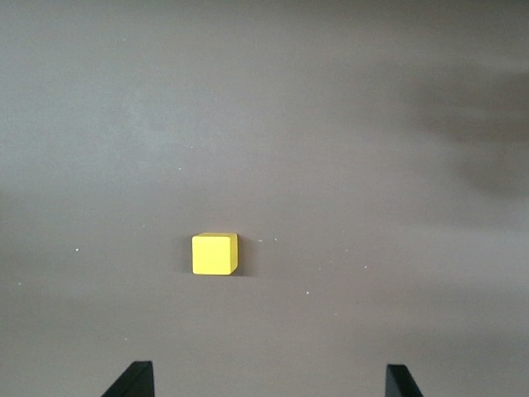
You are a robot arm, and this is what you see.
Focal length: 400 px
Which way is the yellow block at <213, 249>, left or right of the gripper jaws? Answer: To line up with the yellow block at <213, 249>, the gripper must shift left.
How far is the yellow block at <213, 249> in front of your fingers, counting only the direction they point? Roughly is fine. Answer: For the fingertips to be even with the yellow block at <213, 249>, the arm must advance 35cm.
